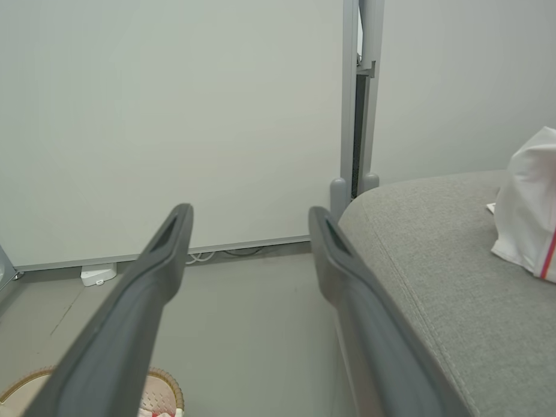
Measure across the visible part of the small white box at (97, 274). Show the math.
Physical size ≈ 9.8 cm
Opposite edges: (80, 276), (115, 273)
Size in the image = √((115 − 80)² + (276 − 273)²) = 35 px
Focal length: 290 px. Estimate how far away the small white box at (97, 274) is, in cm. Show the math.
Distance from the camera = focal length × physical size / size in the image = 290 × 9.8 / 35 = 81.2 cm
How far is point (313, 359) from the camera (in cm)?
57.7
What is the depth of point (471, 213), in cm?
33.4
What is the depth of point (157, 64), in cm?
59.3
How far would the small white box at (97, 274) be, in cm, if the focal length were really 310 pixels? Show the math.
Distance from the camera = focal length × physical size / size in the image = 310 × 9.8 / 35 = 86.8 cm
